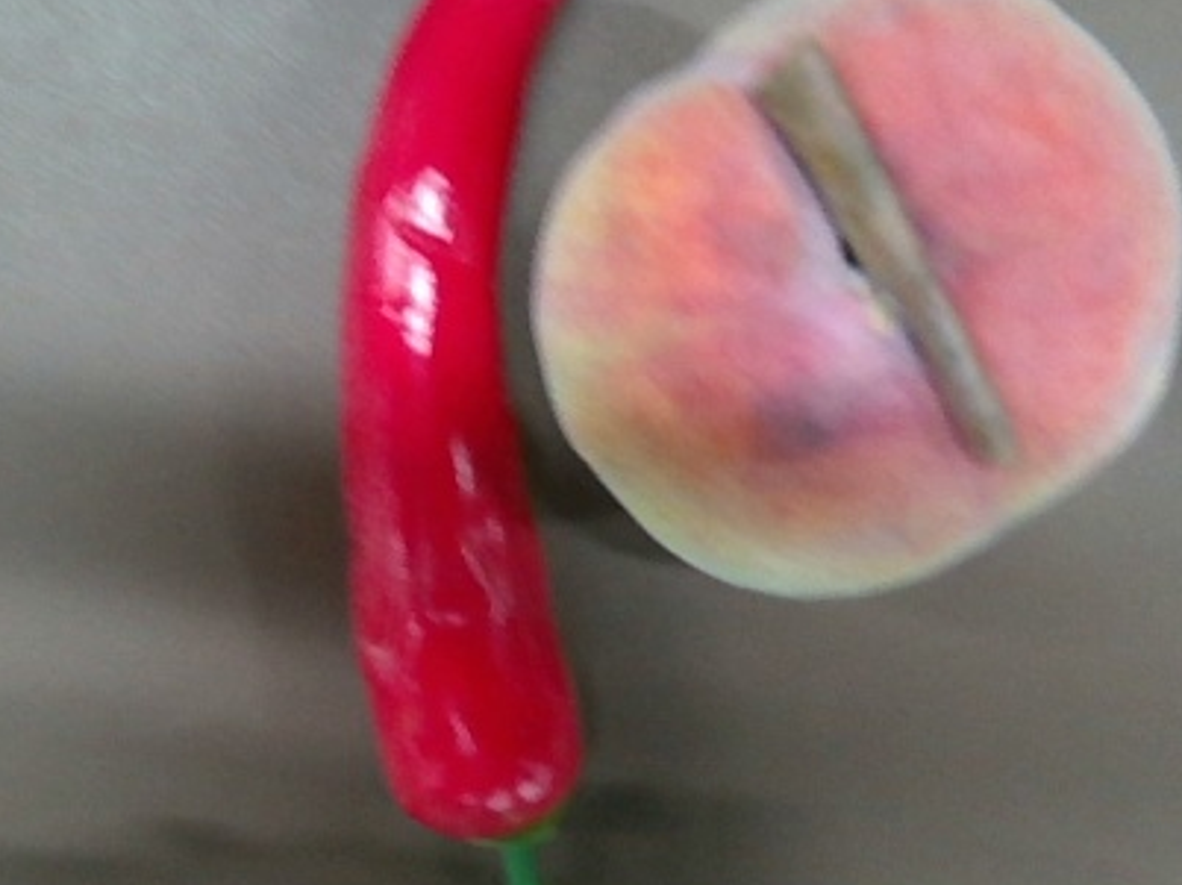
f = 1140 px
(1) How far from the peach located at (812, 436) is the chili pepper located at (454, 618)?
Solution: That's roughly 5.8 centimetres.
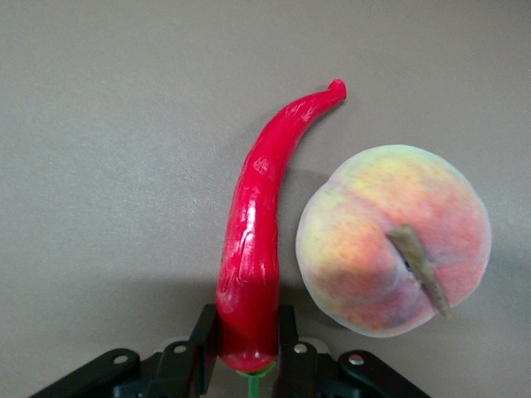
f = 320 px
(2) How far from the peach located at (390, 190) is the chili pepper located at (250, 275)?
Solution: That's roughly 8.0 centimetres.
